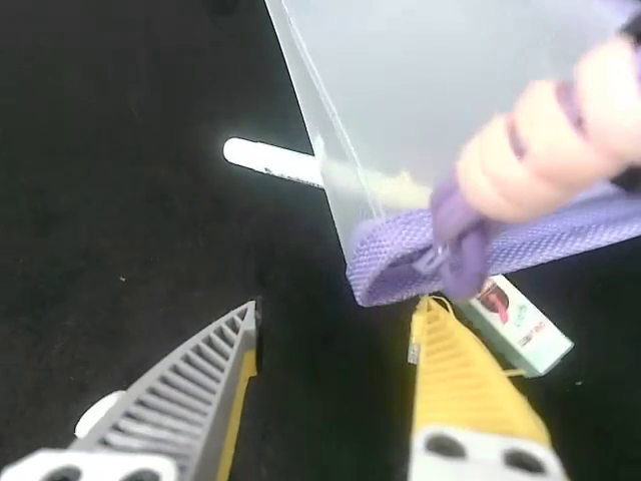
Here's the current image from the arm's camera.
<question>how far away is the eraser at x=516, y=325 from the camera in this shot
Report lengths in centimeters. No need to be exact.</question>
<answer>15 cm</answer>
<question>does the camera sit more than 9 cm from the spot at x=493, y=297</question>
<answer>yes</answer>
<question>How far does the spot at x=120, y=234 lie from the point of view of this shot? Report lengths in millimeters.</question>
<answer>204 mm</answer>
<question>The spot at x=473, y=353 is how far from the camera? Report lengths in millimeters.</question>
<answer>96 mm</answer>
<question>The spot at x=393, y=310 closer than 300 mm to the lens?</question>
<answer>yes</answer>
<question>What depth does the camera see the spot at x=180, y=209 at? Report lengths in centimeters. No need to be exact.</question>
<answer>20 cm</answer>
